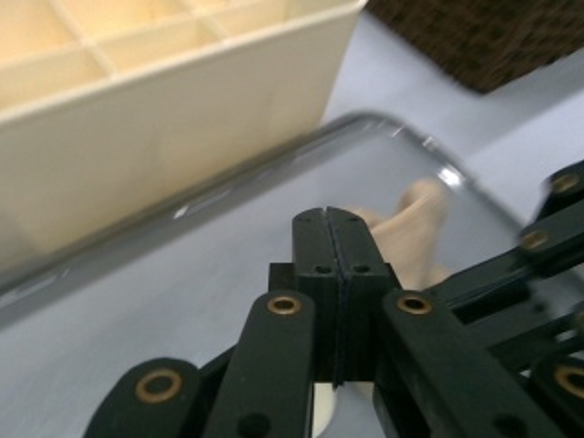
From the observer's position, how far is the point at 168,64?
0.427 feet

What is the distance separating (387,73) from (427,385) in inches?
10.28

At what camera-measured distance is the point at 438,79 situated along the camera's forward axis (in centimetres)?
27.6

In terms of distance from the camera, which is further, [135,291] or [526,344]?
[135,291]

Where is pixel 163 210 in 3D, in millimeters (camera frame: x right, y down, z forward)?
(-60, -4, 183)

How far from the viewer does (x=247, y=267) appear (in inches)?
6.97

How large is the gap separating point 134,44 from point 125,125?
7.2 centimetres

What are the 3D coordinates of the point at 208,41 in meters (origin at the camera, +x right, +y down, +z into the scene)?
(-0.042, -0.090, 0.199)

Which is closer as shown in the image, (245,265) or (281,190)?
(245,265)

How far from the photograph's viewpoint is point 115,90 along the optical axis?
124 mm

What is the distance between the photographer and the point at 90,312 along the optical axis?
0.157 meters

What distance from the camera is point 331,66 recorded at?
191 mm

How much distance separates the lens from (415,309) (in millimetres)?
57

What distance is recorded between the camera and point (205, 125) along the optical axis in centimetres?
16.5

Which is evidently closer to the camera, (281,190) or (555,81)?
(281,190)

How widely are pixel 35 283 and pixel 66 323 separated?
0.075 feet
